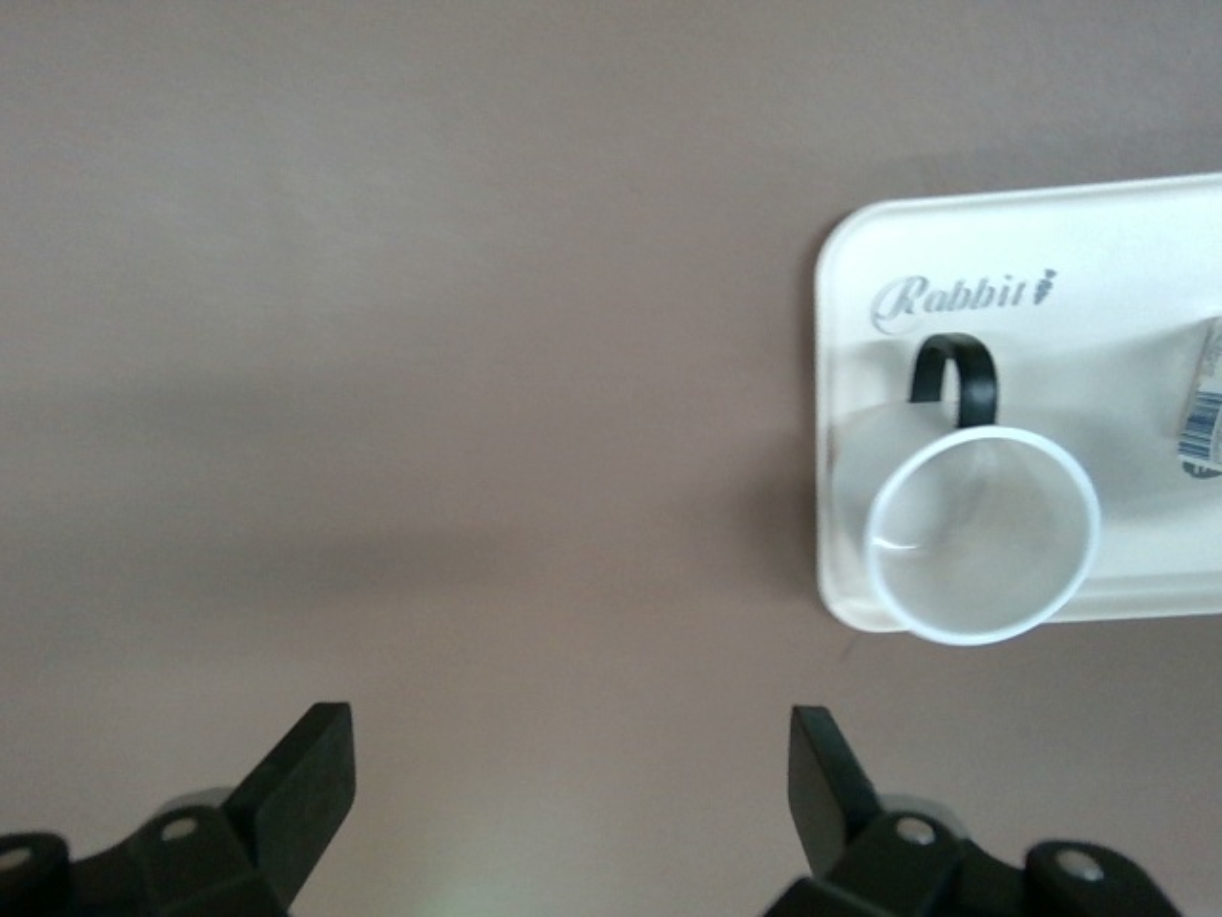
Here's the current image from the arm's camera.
A gripper closing on the cup needs an opening of about 8.9 cm.
Of the handle and the tray, the camera is closer to the handle.
The real-world distance between the tray at (1089, 287) and the cup at (969, 516) is approximately 12.4 cm.
